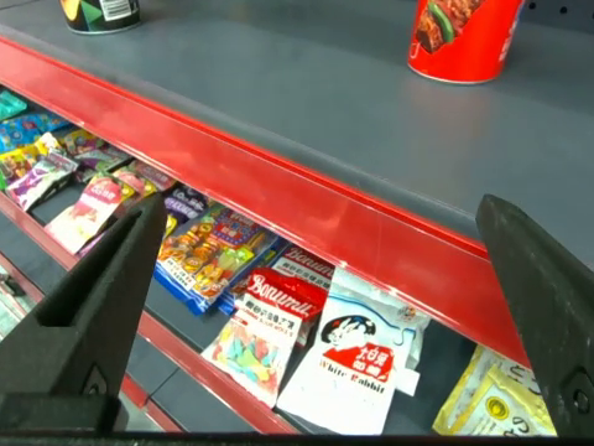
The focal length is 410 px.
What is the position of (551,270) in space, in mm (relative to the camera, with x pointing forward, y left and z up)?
(97, -59, -11)

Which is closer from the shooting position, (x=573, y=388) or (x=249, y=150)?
(x=573, y=388)

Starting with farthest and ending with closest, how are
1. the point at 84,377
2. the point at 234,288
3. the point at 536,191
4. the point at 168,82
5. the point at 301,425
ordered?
the point at 234,288, the point at 301,425, the point at 168,82, the point at 536,191, the point at 84,377

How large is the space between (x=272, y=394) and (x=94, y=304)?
1.647 feet

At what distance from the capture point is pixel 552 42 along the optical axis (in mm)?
346

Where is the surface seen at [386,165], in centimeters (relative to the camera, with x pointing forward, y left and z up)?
(21.1, -4.6, 2.9)

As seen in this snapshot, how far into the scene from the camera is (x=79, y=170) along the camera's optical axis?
862 mm

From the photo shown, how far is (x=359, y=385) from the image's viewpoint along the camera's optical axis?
0.526 m

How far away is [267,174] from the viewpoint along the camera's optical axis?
0.226 metres

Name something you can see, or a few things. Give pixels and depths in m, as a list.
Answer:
- shelf can [463,30]: 0.258 m
- packets [259,297]: 0.610 m

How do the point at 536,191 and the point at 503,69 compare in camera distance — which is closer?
the point at 536,191

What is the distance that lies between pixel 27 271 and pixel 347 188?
127.2 cm

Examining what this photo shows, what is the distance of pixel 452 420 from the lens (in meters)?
0.515

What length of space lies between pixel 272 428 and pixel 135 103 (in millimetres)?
439

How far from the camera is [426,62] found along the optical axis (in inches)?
11.09

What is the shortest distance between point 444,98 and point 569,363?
0.215 meters

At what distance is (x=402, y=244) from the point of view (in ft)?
0.627

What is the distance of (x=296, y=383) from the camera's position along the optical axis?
0.543m
